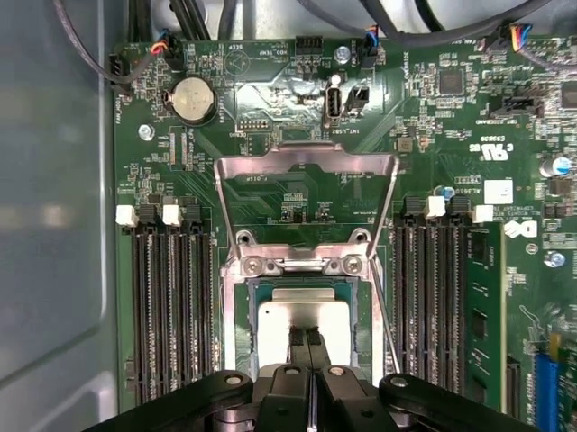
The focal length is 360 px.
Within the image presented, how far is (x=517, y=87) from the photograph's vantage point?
171 millimetres

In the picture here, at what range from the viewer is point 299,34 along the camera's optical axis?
18.6cm

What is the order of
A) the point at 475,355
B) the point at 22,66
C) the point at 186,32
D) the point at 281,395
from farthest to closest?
the point at 186,32, the point at 475,355, the point at 22,66, the point at 281,395

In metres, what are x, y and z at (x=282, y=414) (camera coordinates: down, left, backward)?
(0.047, 0.001, -0.086)

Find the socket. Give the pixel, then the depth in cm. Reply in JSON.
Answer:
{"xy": [241, 314], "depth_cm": 17.3}

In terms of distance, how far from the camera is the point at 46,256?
0.129 metres

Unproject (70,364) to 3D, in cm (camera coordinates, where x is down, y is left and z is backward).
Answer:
(5.7, 8.7, -14.2)

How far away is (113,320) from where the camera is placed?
0.173 meters

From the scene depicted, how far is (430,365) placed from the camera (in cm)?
17.1

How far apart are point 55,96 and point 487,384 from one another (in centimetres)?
21.1

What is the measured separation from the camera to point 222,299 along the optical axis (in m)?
0.173

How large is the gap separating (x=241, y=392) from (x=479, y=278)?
11.4 cm

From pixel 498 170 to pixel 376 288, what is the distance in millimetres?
82

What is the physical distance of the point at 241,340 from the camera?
6.80 inches

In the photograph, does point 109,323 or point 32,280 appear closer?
point 32,280

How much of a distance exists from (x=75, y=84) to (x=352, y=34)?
131 millimetres

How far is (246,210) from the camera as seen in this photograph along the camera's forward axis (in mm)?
174

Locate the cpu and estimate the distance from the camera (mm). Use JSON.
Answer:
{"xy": [281, 322], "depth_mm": 166}
